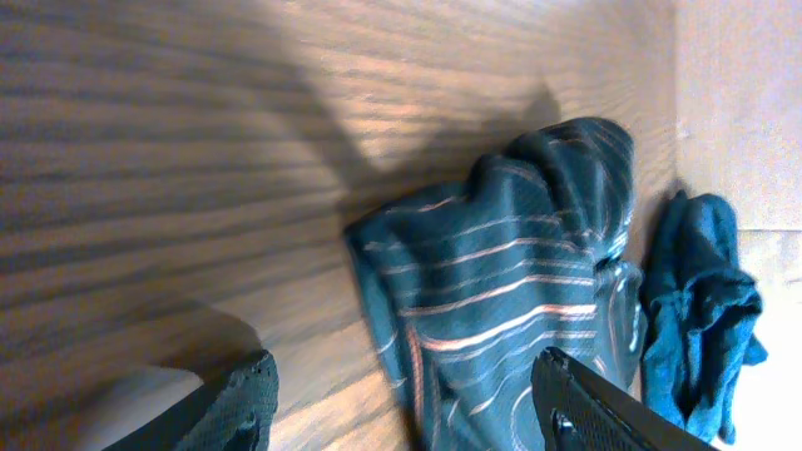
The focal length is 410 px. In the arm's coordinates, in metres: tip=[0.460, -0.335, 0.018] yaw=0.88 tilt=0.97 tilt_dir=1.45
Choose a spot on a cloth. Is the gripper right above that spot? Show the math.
Cloth: at (496, 279)
Going straight down, the gripper lands at: (323, 347)
Offset right in the image ≈ 0.038 m
Offset up in the image ≈ 0.018 m
Image right, in the arm's axes = (cos(yaw), sin(yaw)) = (cos(0.88), sin(0.88)) = (0.637, 0.771)
Image up, in the arm's axes = (-sin(yaw), cos(yaw)) = (-0.771, 0.637)
Move = offset right × image right + offset up × image up = 0.038 × (0.637, 0.771) + 0.018 × (-0.771, 0.637) = (0.010, 0.041) m
New position = tip + move = (0.460, -0.335) + (0.010, 0.041) = (0.470, -0.294) m
Distance to move = √(0.010² + 0.041²) = 0.042 m
Lined up (within 0.02 m)? 0.042 ≥ 0.02, so no
